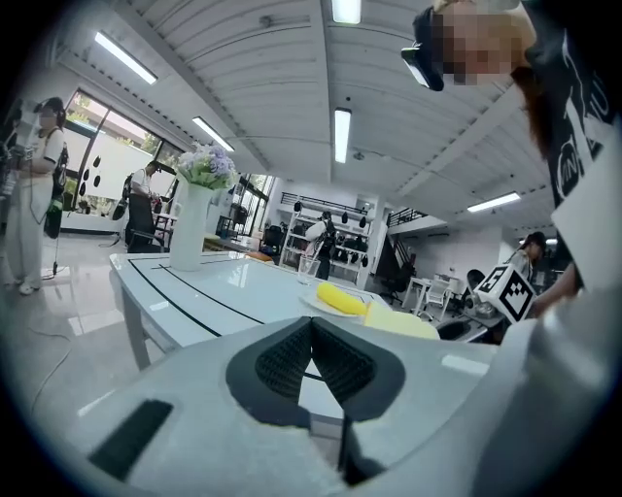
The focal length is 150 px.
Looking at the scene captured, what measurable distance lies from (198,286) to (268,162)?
4.504 metres

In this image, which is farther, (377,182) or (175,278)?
(377,182)

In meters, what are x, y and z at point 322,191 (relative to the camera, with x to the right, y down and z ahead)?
(0.385, -1.872, 4.914)

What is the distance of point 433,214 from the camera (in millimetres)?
3523

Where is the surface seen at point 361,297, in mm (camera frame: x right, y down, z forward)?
(199, 208, 549)

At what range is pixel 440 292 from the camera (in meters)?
2.503

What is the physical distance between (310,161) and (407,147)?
87.49 inches

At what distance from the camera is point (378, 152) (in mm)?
2390

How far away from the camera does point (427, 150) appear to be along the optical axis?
1825 mm

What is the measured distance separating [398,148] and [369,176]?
1278 millimetres

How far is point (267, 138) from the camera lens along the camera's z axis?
267.5 centimetres

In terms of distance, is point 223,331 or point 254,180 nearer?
point 223,331

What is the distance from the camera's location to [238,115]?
2059 millimetres

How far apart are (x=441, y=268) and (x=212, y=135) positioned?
7465mm

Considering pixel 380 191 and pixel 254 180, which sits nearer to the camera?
pixel 380 191

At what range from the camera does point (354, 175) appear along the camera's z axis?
3.514 meters

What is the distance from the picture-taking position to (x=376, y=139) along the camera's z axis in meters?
2.058

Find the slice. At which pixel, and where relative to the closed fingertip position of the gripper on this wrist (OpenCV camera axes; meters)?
(400, 319), offset (0.132, 0.064, 0.084)
